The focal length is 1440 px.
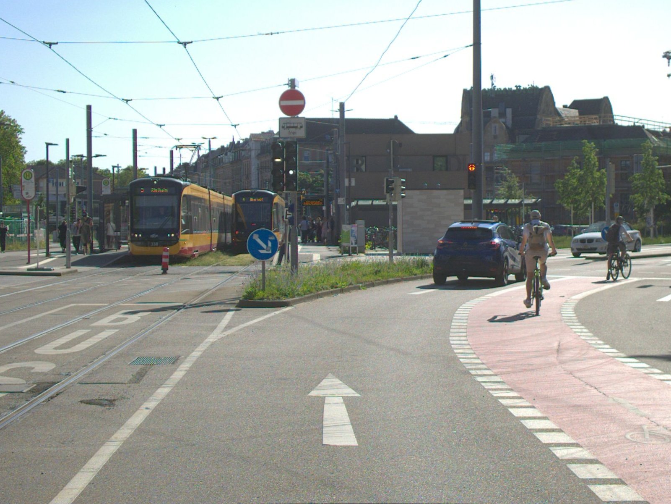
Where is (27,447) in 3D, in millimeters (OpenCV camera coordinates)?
(-2112, 1333, 9901)

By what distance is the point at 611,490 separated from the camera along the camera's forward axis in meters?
8.46

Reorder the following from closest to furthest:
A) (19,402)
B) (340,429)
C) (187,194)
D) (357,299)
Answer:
(340,429) < (19,402) < (357,299) < (187,194)

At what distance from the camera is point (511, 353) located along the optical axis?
58.2 ft

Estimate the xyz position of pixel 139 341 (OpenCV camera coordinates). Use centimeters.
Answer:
(-262, 119, 1927)

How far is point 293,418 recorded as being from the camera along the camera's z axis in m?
11.5

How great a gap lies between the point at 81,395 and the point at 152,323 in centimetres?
941

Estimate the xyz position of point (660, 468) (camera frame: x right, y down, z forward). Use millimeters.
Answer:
(2093, 1382, 9221)

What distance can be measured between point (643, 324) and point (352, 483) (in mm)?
15517

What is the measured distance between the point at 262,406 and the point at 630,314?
14515mm

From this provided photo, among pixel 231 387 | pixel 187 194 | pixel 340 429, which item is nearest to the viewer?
pixel 340 429

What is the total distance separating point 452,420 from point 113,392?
11.2 feet

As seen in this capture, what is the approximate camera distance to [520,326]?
22.2m

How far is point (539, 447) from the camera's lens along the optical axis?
10.1 m

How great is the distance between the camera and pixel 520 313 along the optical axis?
2553cm

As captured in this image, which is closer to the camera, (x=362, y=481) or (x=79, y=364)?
(x=362, y=481)

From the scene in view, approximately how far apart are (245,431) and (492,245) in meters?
24.5

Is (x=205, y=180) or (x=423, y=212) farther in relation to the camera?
(x=205, y=180)

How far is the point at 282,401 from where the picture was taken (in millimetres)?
12568

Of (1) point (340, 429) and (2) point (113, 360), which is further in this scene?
(2) point (113, 360)

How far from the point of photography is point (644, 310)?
88.0 ft

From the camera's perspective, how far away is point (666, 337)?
813 inches

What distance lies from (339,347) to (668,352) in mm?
4210
